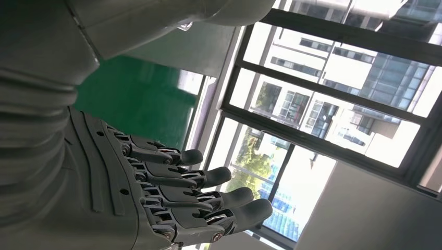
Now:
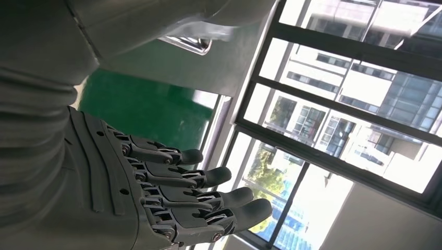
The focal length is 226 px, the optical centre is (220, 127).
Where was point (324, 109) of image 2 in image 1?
[308, 94]
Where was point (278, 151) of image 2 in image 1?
[264, 135]
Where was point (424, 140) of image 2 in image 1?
[402, 119]
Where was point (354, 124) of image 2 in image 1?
[337, 107]
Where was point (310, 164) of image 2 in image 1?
[296, 146]
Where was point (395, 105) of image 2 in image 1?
[375, 88]
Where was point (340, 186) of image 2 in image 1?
[324, 165]
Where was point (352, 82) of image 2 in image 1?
[335, 66]
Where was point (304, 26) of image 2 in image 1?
[287, 9]
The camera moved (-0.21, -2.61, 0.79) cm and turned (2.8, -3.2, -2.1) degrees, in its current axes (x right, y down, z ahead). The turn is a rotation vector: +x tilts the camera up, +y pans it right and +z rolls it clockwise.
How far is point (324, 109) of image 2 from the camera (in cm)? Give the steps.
In image 1: (308, 94)
Lens distortion: small
With the camera's turn undone = (308, 94) rotated by (-2.8, 3.2, 2.1) degrees = (323, 108)
Parallax in x = 323 - 324 = -1 px, too small to triangulate
Estimated depth ≈ 233.2 cm
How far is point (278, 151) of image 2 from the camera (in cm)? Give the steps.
In image 1: (264, 135)
Lens distortion: small
With the camera's turn undone = (264, 135) rotated by (-2.8, 3.2, 2.1) degrees = (277, 148)
Parallax in y = 148 - 151 = -3 px, too small to triangulate
Estimated depth ≈ 254.0 cm
